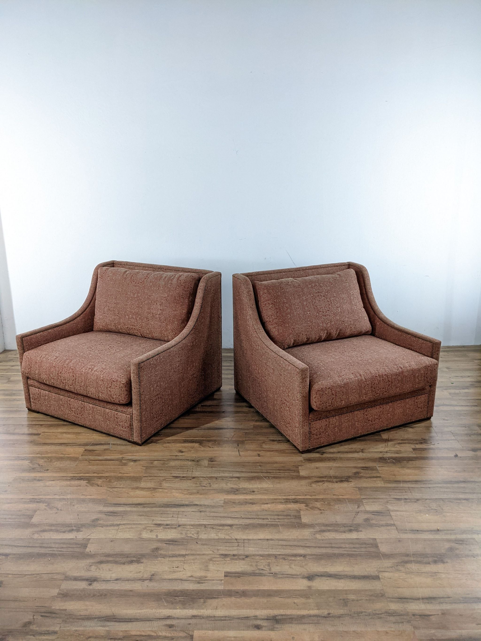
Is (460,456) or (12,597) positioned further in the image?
(460,456)

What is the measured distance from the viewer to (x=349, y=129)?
3.73 metres

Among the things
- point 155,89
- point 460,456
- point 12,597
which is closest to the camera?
point 12,597

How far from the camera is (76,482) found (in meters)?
2.35

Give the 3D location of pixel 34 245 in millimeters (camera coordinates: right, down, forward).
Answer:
(-1599, -579, 3955)

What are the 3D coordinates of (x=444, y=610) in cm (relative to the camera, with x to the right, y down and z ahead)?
(66, 95, 166)

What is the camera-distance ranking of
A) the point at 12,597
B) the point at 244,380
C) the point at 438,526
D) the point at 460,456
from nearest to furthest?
the point at 12,597, the point at 438,526, the point at 460,456, the point at 244,380

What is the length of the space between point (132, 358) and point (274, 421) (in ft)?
2.76

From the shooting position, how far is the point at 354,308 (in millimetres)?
3131

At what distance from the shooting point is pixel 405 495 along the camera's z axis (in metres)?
2.24

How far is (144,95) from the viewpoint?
365cm

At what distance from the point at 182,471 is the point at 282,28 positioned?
3.02 meters

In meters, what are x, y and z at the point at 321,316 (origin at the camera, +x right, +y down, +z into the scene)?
(0.48, -0.03, 3.01)

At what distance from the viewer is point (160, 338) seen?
307cm

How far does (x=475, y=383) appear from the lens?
3412 millimetres

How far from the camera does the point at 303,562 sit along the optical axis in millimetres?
1860

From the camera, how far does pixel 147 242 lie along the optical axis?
12.8 ft

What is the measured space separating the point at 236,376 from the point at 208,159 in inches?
64.7

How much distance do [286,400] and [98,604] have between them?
1262mm

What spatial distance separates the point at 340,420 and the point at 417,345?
0.69 metres

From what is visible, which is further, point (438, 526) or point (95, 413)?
point (95, 413)

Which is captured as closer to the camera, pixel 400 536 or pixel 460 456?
pixel 400 536

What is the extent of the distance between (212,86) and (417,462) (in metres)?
2.83
